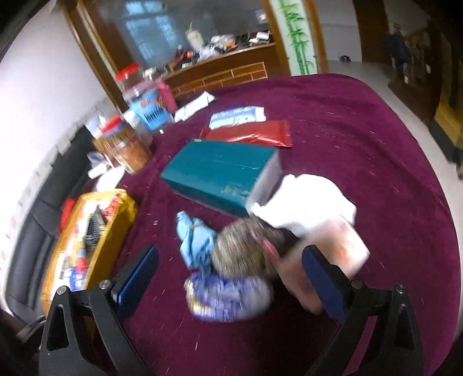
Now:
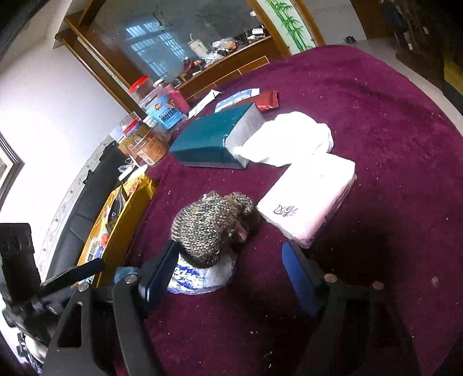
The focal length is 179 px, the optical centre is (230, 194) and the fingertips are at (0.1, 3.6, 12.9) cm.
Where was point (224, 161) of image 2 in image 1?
[235, 214]
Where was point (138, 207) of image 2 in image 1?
[119, 235]
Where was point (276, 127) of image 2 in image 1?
[299, 189]
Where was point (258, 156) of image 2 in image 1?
[277, 222]
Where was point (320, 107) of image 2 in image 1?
[335, 162]
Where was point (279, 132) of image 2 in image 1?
[302, 195]
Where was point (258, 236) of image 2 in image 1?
[272, 306]
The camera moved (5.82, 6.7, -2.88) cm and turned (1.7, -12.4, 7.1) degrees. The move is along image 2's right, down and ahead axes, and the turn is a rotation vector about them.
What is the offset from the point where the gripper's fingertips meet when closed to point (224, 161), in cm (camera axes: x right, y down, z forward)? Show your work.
Same point in image 1: (235, 214)
Lens distortion: small
With the camera's turn undone = (235, 214) rotated by (-1.7, 12.4, -7.1) degrees = (278, 217)
Parallax in y = 217 - 161 = 56 px
Pixels from centre = 217 - 194 = 23 px
Depth = (focal length · move down - pixels from centre · move ahead) / parallax = (179 · 6.7 - 23 · (-2.88)) / 56 = (1199.3 - (-66.24)) / 56 = 1265.54 / 56 = 22.6 cm
Right of the camera = (x - centre x) · depth / focal length = (224 - 230) · 22.6 / 179 = -0.8 cm
Down from the camera = (y - centre y) · depth / focal length = (161 - 194) · 22.6 / 179 = -4.2 cm
Offset = (right, down, depth) - fingertips = (-0.8, -4.2, 22.6) - (0.1, 3.6, 12.9) = (-0.9, -7.8, 9.7) cm
Between the fingers? no
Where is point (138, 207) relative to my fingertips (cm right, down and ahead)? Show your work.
Same point in image 1: (119, 235)
Lens distortion: too large to triangulate
Estimated depth ≈ 30.6 cm
Right of the camera ≈ -17.6 cm
Down from the camera ≈ 2.4 cm
Offset = (right, down, depth) - fingertips = (-17.6, 2.4, 30.6) - (0.1, 3.6, 12.9) = (-17.7, -1.2, 17.7) cm
Between the fingers? no
